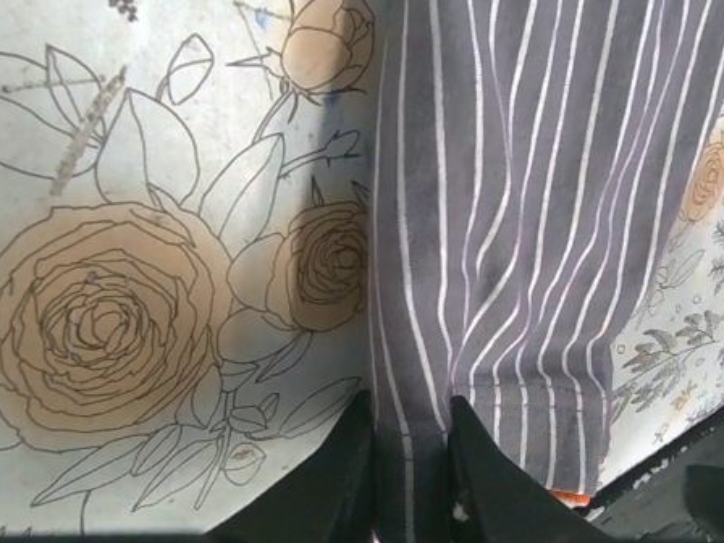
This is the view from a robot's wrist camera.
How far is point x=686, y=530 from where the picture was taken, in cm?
Approx. 31.1 cm
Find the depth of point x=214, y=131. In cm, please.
Approx. 11.0 cm
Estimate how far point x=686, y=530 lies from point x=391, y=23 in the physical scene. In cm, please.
Approx. 29.2 cm
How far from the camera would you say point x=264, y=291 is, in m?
Approx. 0.126 m
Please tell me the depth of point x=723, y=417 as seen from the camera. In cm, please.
Approx. 30.9 cm
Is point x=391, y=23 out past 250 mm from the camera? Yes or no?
No
